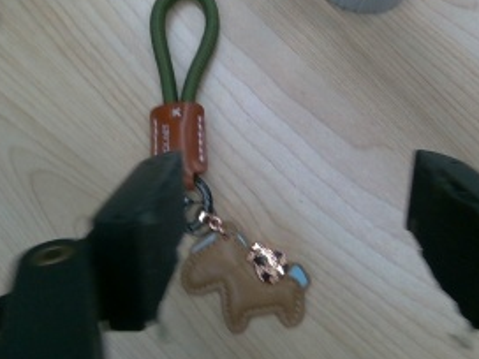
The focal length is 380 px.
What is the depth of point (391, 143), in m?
0.191
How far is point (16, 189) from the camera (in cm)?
17.1
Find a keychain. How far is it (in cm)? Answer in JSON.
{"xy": [233, 266], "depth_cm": 16.9}
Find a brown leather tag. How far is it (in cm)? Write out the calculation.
Pixel: (178, 118)
Edges: (151, 148), (204, 144)
Apparent size = sqrt((204 - 151)^2 + (148 - 144)^2) = 53 px
Real size: about 2.4 cm
Distance from the camera = focal length * real size / apparent size = 380 * 2.4 / 53 = 17.2 cm
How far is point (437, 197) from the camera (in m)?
0.085
